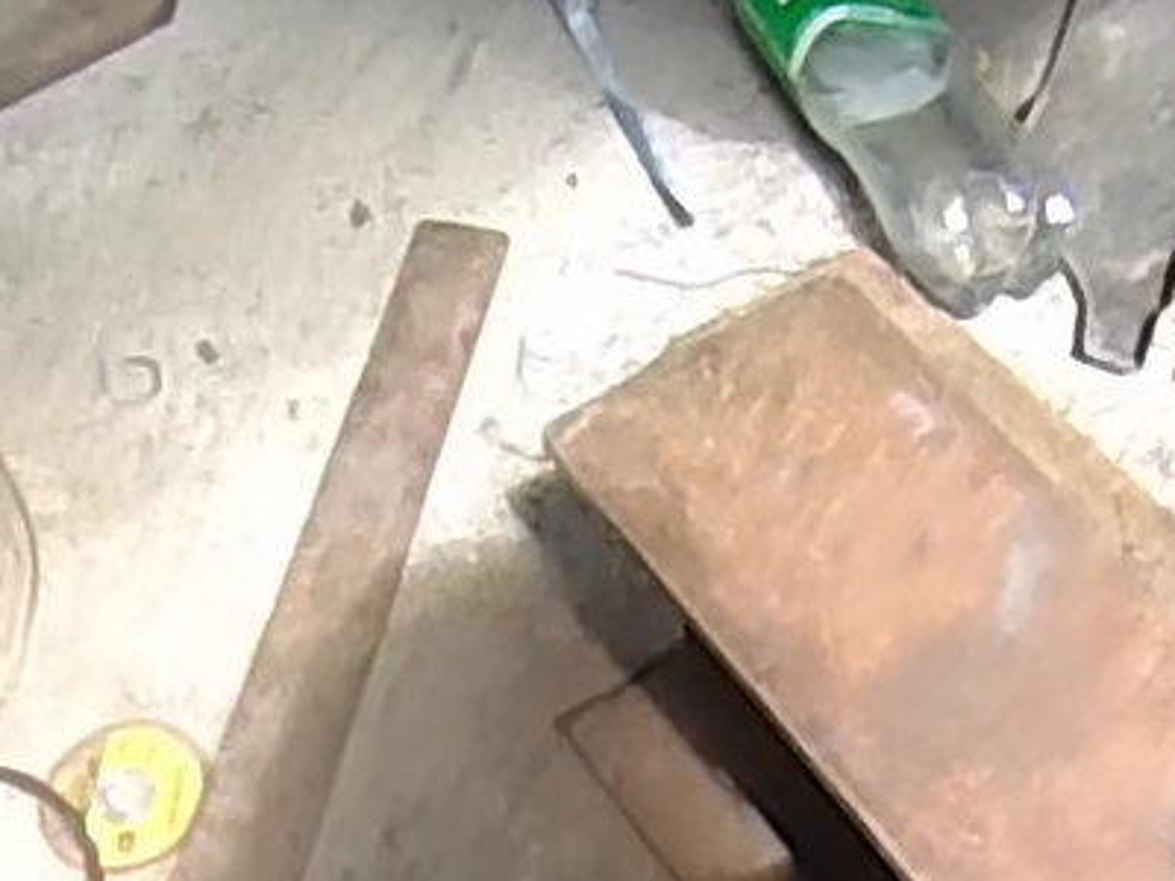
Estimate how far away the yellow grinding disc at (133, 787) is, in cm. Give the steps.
Edges: (46, 779), (206, 779)
Real size ≈ 6.8 cm
Size in pixels = 206 - 46 = 160 px
Focal length ≈ 1870 px
Depth = focal length · real size / size in pixels = 1870 · 6.8 / 160 = 79.5 cm
